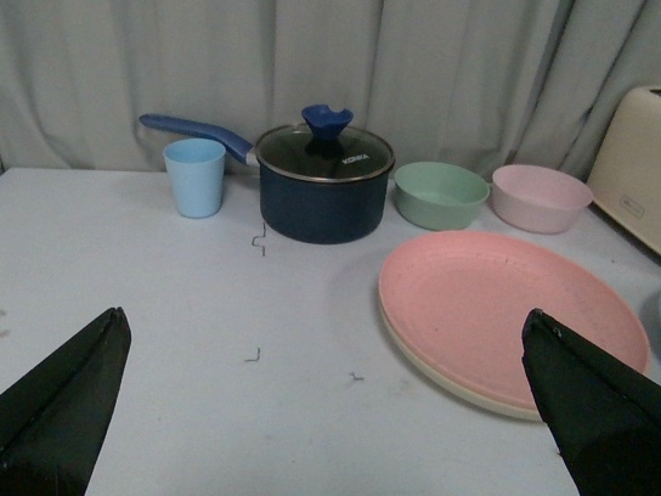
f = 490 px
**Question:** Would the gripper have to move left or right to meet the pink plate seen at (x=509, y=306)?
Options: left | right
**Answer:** right

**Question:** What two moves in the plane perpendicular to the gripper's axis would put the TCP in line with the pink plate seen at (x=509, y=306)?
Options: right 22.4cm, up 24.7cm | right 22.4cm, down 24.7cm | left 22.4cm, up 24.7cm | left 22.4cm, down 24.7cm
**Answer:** right 22.4cm, down 24.7cm

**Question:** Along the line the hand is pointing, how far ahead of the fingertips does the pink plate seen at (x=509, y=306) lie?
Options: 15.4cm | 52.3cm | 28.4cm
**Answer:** 28.4cm

